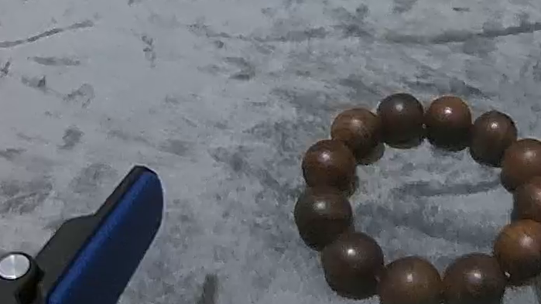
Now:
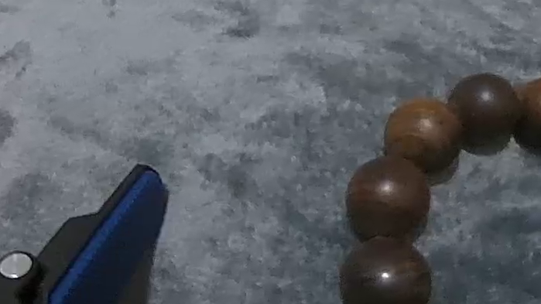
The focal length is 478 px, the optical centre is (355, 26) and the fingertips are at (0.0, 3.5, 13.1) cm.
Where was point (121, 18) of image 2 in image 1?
[159, 69]
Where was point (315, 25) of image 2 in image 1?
[293, 71]
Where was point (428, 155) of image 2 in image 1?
[354, 139]
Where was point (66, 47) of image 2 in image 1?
[120, 87]
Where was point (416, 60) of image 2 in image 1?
[360, 91]
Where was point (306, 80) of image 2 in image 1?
[285, 104]
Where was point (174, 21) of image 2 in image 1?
[197, 70]
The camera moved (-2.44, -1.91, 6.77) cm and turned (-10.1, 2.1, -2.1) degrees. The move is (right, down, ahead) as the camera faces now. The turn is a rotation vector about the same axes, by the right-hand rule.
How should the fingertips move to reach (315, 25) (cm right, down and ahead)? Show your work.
In image 1: (293, 71)
Lens distortion: small
Without the rotation = (293, 71) rotated by (10.1, -2.1, 2.1) degrees = (275, -16)
Shift in y = -16 - 25 = -41 px
Pixels from centre = -16 - 26 = -42 px
Depth = (focal length · move down - pixels from centre · move ahead) / shift = (478 · (-1.91) - (-42) · 6.77) / (-41) = (-912.98 - (-284.34)) / (-41) = -628.64 / (-41) = 15.3 cm
Right of the camera = (x - centre x) · depth / focal length = (315 - 355) · 15.3 / 478 = -1.3 cm
Down from the camera = (y - centre y) · depth / focal length = (25 - 26) · 15.3 / 478 = 0.0 cm
Offset = (right, down, depth) - fingertips = (-1.3, 0.0, 15.3) - (0.0, 3.5, 13.1) = (-1.3, -3.5, 2.2) cm
Is that point where the fingertips would close? no
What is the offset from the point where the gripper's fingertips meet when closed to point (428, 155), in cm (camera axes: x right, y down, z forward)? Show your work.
In image 1: (354, 139)
Lens distortion: small
Without the rotation = (354, 139) rotated by (10.1, -2.1, 2.1) degrees = (334, 52)
Shift in y = 52 - 155 = -103 px
Pixels from centre = 52 - 26 = 26 px
Depth = (focal length · move down - pixels from centre · move ahead) / shift = (478 · (-1.91) - 26 · 6.77) / (-103) = (-912.98 - 176.02) / (-103) = -1089 / (-103) = 10.6 cm
Right of the camera = (x - centre x) · depth / focal length = (428 - 355) · 10.6 / 478 = 1.6 cm
Down from the camera = (y - centre y) · depth / focal length = (155 - 26) · 10.6 / 478 = 2.9 cm
Offset = (right, down, depth) - fingertips = (1.6, 2.9, 10.6) - (0.0, 3.5, 13.1) = (1.6, -0.6, -2.5) cm
Is that point where the fingertips would close? maybe
